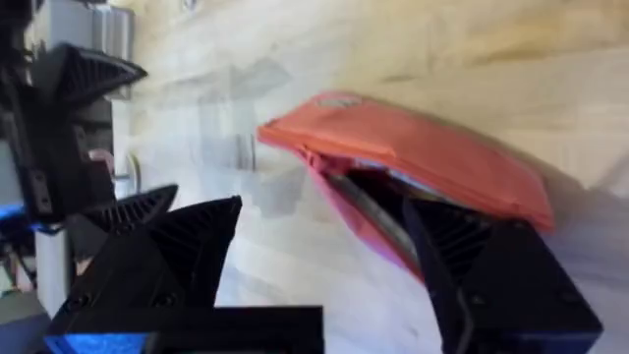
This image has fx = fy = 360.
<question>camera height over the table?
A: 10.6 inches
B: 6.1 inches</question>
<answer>A</answer>
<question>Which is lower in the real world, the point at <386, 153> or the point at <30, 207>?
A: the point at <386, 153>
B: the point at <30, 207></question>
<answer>A</answer>
